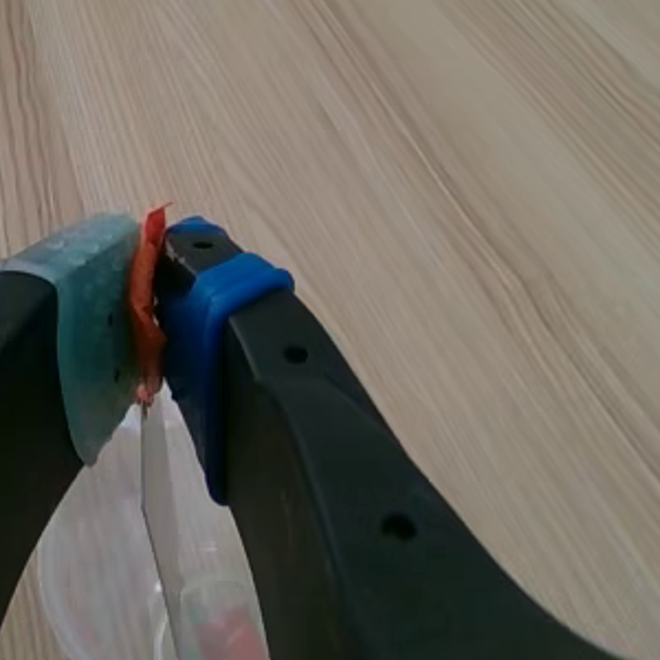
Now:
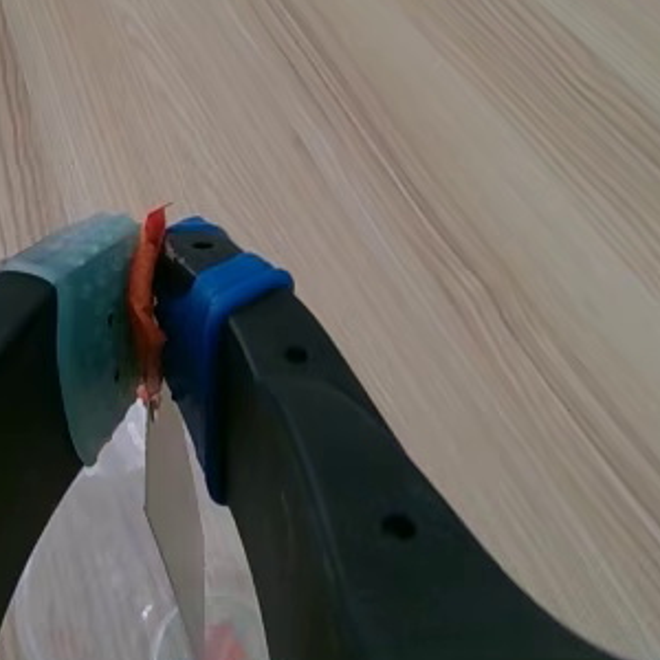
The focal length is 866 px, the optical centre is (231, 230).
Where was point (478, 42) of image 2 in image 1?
[511, 38]
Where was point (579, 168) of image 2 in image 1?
[616, 170]
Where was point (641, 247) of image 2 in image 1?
out of view
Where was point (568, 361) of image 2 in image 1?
[608, 362]
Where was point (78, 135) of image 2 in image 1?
[87, 83]
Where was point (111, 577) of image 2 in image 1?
[110, 551]
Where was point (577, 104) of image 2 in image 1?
[612, 108]
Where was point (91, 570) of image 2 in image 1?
[87, 542]
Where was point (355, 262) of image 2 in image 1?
[384, 241]
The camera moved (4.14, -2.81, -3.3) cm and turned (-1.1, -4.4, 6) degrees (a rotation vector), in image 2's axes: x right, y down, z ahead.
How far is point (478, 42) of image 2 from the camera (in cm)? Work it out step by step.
Match in image 1: (511, 38)
Lens distortion: small
Corrected for the turn = (511, 38) rotated by (1.1, 4.4, -6) degrees = (564, -18)
Shift in x = 564 - 478 = 86 px
Pixels from centre = 564 - 231 = 333 px
Depth = (focal length · move right - pixels from centre · move ahead) / shift = (866 · 4.14 - 333 · (-3.3)) / 86 = (3585.24 - (-1098.9)) / 86 = 4684.14 / 86 = 54.5 cm
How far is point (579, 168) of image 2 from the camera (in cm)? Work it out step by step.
Match in image 1: (616, 170)
Lens distortion: small
Corrected for the turn = (616, 170) rotated by (1.1, 4.4, -6) degrees = (690, 106)
Shift in x = 690 - 579 = 111 px
Pixels from centre = 690 - 231 = 459 px
Depth = (focal length · move right - pixels from centre · move ahead) / shift = (866 · 4.14 - 459 · (-3.3)) / 111 = (3585.24 - (-1514.7)) / 111 = 5099.94 / 111 = 45.9 cm
